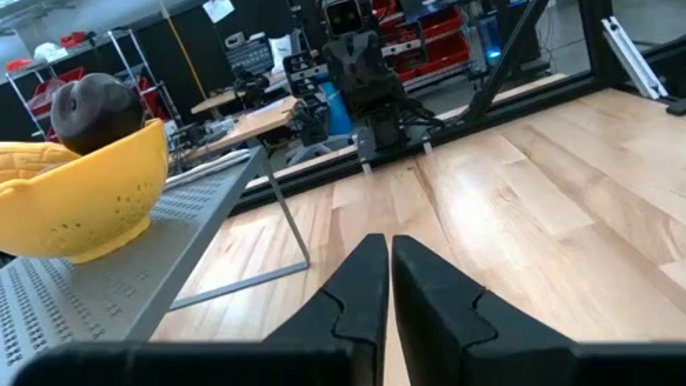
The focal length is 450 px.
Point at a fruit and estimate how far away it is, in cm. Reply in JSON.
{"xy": [95, 105], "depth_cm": 29.3}
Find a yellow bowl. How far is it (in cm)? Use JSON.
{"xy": [68, 212], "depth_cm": 27.7}
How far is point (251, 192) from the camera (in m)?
0.836
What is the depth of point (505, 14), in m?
3.804
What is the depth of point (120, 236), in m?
0.322
